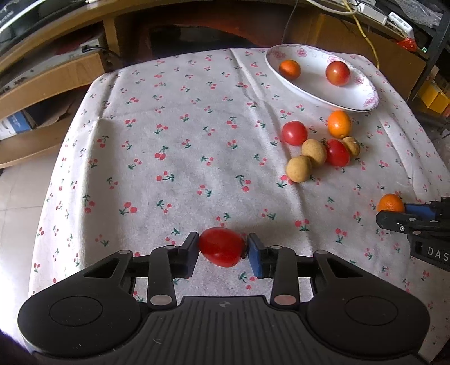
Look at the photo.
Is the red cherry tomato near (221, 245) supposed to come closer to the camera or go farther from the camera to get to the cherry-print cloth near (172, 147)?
Farther

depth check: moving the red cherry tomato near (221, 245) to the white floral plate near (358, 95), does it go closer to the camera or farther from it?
Farther

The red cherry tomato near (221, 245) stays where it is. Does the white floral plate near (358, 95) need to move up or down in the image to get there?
Down

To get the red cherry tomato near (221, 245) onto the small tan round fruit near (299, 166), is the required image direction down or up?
Up

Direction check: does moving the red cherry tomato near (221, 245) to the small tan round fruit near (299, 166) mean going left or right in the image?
Right

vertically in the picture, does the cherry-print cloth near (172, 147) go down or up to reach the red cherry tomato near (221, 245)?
Down

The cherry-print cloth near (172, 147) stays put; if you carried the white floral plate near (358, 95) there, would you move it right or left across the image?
Left

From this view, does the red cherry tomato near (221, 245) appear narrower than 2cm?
No

